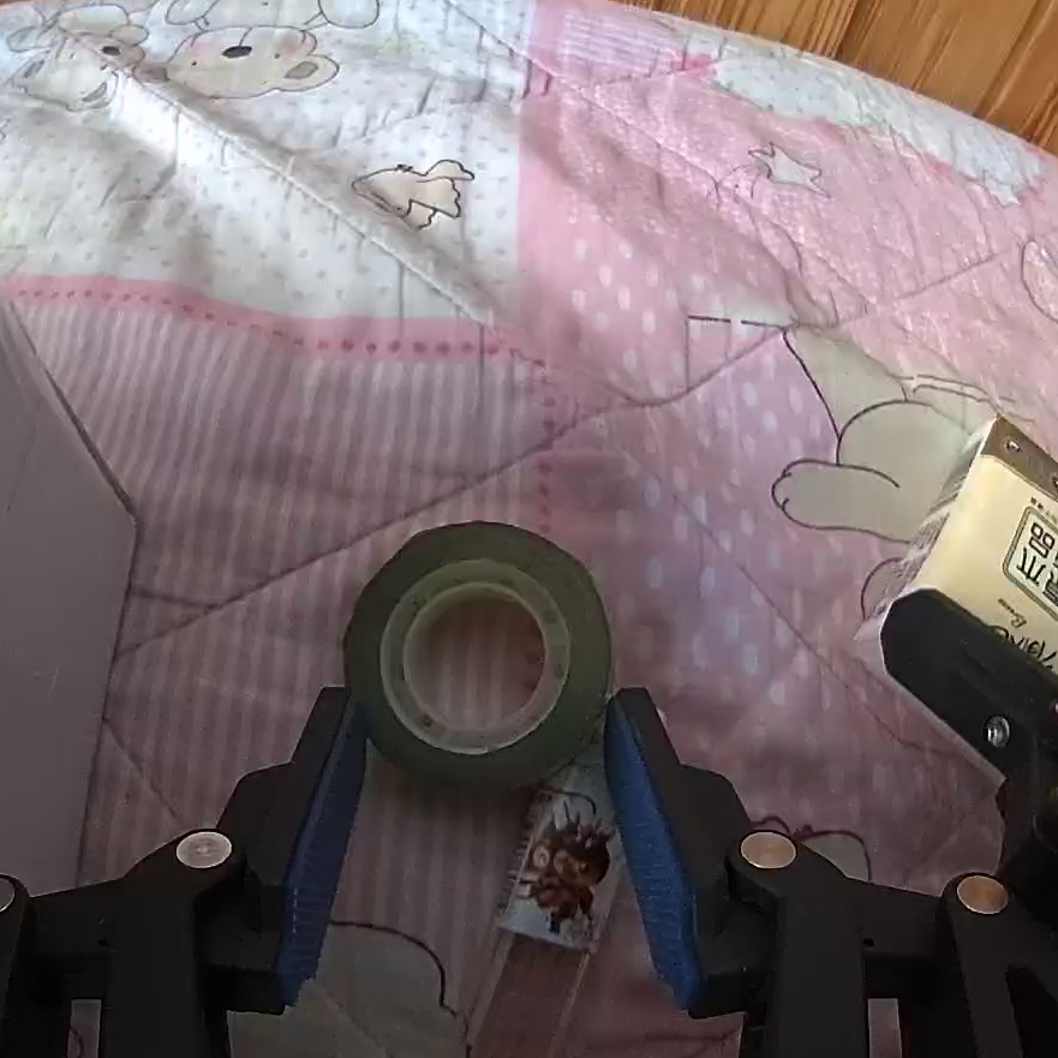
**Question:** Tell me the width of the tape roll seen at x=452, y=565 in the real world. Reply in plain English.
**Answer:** I'd put it at 1.8 inches.

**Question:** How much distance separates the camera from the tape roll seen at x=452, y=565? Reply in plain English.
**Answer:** 5.0 inches.

